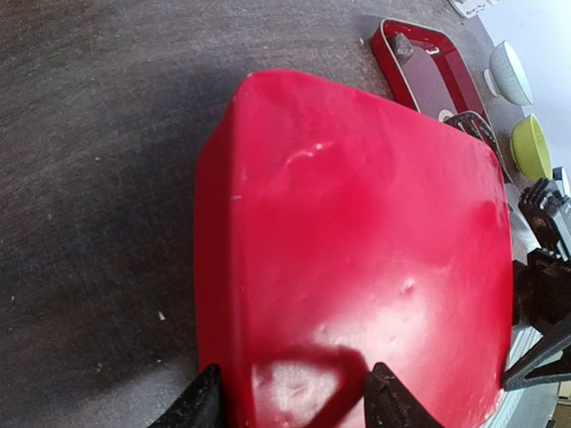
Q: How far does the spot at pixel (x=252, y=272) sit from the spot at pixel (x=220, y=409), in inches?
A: 1.8 inches
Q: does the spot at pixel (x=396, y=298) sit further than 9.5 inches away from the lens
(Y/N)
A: N
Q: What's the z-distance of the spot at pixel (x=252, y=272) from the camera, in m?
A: 0.081 metres
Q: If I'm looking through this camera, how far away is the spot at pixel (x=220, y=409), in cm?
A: 7.9 centimetres
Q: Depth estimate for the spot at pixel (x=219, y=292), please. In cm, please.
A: 8.7 centimetres
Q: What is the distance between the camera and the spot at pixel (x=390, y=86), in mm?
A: 230 millimetres
